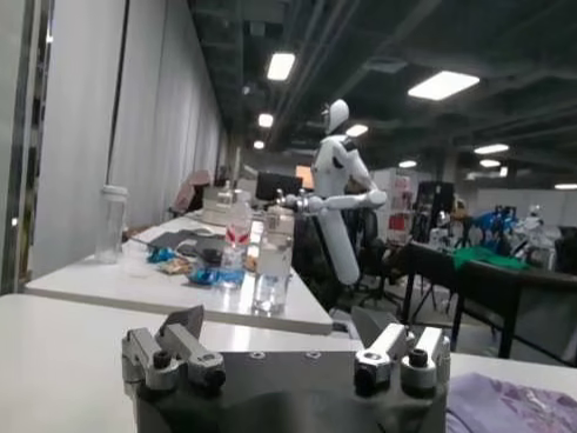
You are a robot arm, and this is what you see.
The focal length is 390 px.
**Question:** Identify whichever of pixel (2, 367) and pixel (542, 301) lies farther from the camera. Tell me briefly.
**Answer:** When pixel (2, 367) and pixel (542, 301) are compared by camera distance, the farther is pixel (542, 301).

**Question:** Of pixel (131, 280) and pixel (126, 413), which sits deeper in the scene? Tell me briefly.
**Answer:** As for pixel (131, 280) and pixel (126, 413), the farther away is pixel (131, 280).

**Question:** I want to know how far pixel (95, 399) is from the camera. Roughly is fine. Tell me briefly.
**Answer:** Relative to the camera, pixel (95, 399) sits at a depth of 39 centimeters.

